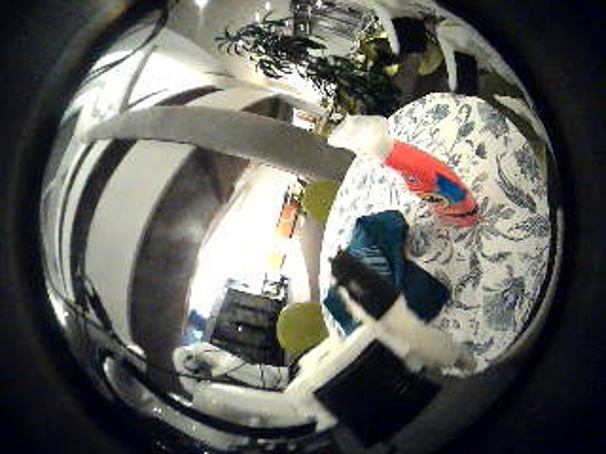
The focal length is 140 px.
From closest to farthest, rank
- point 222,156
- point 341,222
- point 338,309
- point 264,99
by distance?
point 338,309 → point 341,222 → point 222,156 → point 264,99

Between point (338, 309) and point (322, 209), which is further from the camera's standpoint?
point (322, 209)

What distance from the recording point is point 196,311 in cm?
308.0

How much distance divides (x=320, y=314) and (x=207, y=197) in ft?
8.613

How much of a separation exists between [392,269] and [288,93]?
16.560ft

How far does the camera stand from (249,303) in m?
3.635

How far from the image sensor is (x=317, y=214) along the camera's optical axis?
155.6 cm

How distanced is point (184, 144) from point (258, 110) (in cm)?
221.1

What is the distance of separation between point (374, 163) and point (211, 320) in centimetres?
424.5

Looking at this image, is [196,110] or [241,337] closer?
[196,110]

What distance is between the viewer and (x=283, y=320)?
1.007 meters

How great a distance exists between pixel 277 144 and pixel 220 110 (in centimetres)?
95.3

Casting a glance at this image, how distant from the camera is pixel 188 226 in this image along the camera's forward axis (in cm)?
203.5

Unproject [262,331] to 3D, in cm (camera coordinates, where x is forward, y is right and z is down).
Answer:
(320.4, -105.7, 288.1)

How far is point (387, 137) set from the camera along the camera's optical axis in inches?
4.94

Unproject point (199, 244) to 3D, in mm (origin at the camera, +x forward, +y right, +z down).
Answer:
(2624, -2142, 442)

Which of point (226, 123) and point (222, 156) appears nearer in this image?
point (226, 123)

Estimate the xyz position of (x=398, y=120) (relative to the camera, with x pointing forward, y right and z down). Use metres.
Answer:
(0.409, 0.372, -0.401)

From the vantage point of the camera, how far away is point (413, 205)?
31.4 cm

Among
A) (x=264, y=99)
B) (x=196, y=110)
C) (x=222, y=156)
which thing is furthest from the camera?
(x=264, y=99)

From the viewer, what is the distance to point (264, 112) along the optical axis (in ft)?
10.421

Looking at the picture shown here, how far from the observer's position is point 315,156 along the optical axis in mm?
1640

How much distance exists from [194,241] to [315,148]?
8.681 ft
